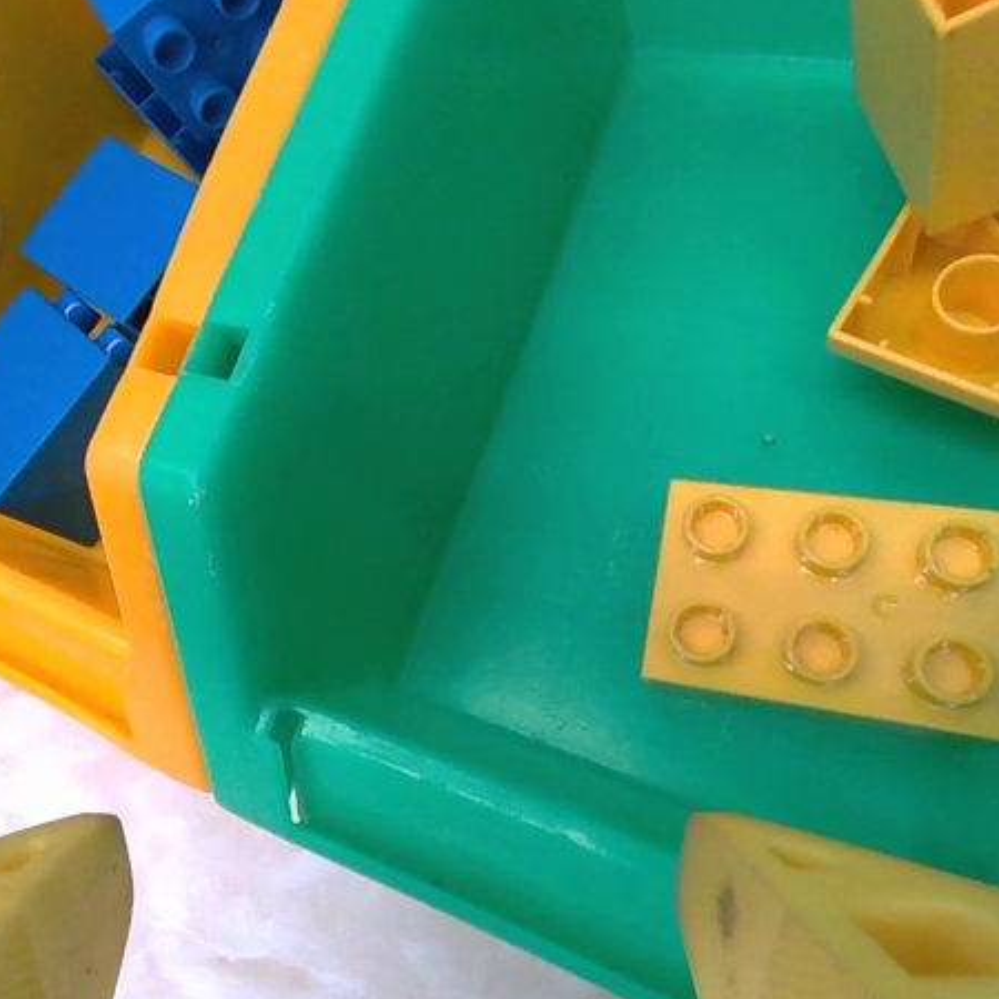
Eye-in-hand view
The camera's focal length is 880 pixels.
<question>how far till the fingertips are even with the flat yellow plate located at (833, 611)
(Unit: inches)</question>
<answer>~1.5 inches</answer>
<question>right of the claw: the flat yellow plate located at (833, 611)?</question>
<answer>yes</answer>
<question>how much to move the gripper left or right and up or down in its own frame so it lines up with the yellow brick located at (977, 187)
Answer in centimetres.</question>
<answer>right by 8.0 centimetres, up by 6.3 centimetres</answer>
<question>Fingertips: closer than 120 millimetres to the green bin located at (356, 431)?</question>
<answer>yes</answer>
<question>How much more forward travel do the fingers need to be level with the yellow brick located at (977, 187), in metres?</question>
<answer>~0.059 metres</answer>
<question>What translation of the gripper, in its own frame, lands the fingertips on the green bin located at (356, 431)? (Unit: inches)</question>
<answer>left by 0.3 inches, up by 1.2 inches, forward by 1.9 inches</answer>
